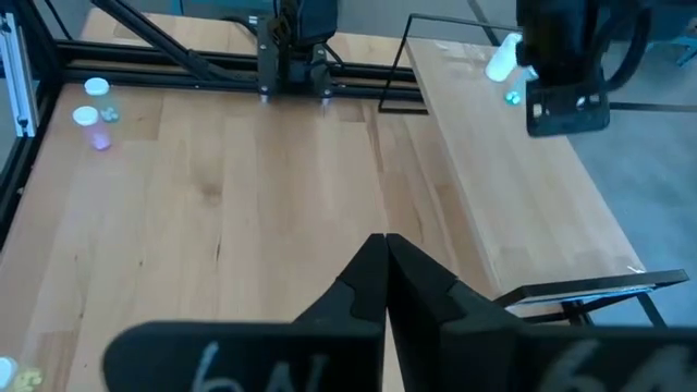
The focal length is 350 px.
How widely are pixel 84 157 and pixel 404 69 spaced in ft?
1.865

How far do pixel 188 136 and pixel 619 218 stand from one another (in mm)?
2224

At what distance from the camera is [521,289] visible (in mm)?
310

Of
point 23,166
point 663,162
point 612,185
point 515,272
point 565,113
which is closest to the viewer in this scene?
point 565,113

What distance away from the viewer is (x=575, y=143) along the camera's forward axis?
2.165 meters

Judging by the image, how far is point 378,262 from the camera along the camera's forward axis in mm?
83

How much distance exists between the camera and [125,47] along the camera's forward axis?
1.861 ft

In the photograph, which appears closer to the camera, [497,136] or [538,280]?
[538,280]

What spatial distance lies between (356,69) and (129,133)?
40.4cm

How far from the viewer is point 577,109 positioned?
0.267 meters

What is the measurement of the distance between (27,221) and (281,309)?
1.071ft

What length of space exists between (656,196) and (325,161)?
2432mm

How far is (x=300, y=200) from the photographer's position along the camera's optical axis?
0.513 meters

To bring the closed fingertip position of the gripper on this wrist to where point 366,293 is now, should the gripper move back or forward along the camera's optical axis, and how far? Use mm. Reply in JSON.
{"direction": "back", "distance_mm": 42}

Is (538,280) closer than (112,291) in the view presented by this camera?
Yes

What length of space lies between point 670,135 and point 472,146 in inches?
117.22

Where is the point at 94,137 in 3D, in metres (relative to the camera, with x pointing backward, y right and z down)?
(-0.465, -0.343, -0.074)

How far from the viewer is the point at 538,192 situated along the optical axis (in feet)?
1.380

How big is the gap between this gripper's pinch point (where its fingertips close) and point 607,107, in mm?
255

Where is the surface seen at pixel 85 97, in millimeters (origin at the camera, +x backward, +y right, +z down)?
(-527, -402, -145)

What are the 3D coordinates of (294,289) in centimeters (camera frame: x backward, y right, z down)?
(-44.3, -6.7, 12.3)

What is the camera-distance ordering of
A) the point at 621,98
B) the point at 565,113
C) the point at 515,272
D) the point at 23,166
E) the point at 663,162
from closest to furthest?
the point at 565,113, the point at 515,272, the point at 23,166, the point at 663,162, the point at 621,98

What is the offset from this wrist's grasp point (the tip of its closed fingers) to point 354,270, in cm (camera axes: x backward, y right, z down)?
(3.1, -0.9, -0.1)

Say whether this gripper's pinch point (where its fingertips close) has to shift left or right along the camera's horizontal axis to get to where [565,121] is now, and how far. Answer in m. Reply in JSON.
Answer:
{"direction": "right", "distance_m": 0.163}

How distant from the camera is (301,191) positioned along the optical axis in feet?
1.712

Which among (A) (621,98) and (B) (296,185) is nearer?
(B) (296,185)

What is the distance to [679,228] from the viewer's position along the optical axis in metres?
1.967
